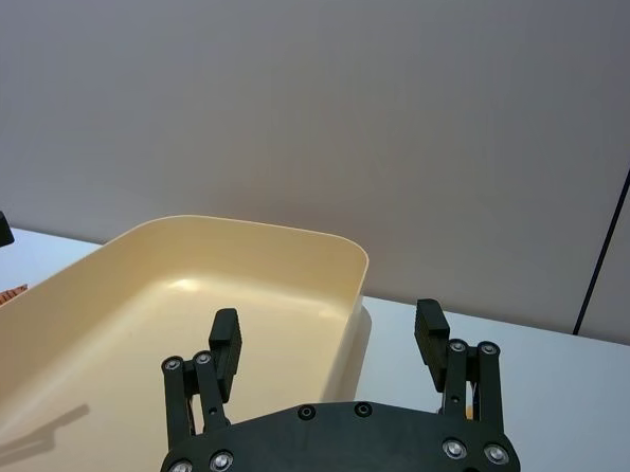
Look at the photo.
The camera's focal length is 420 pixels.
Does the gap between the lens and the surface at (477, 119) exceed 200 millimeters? yes
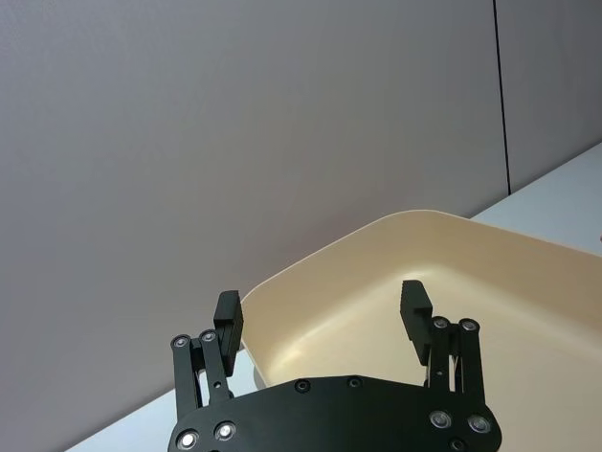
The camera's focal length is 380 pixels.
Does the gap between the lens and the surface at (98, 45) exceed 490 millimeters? no
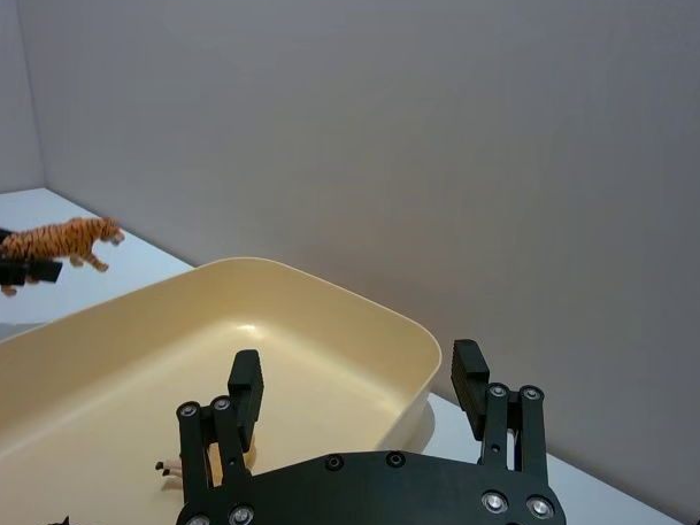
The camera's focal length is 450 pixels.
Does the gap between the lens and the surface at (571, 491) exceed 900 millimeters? no
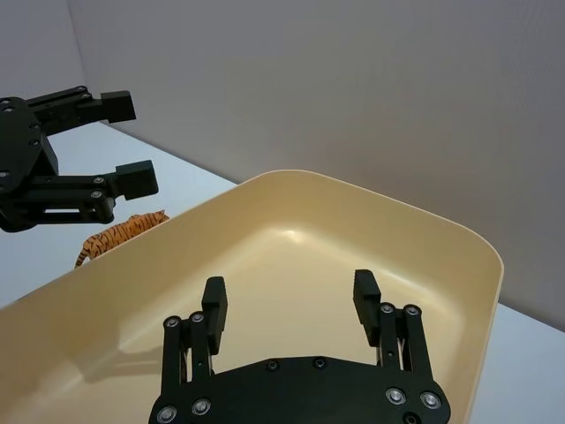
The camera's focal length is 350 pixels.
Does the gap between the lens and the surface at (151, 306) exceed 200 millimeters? yes
